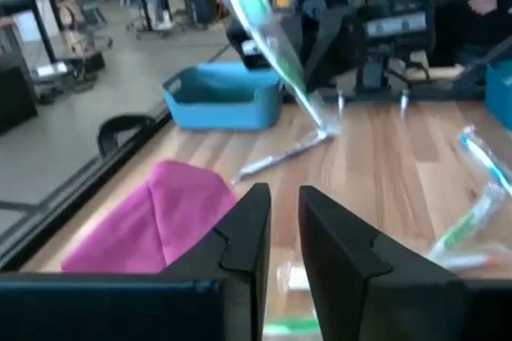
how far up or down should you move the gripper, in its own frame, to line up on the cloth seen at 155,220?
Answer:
You'd move 0.161 m down.
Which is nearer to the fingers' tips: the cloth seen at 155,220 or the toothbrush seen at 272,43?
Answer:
I'd say the toothbrush.
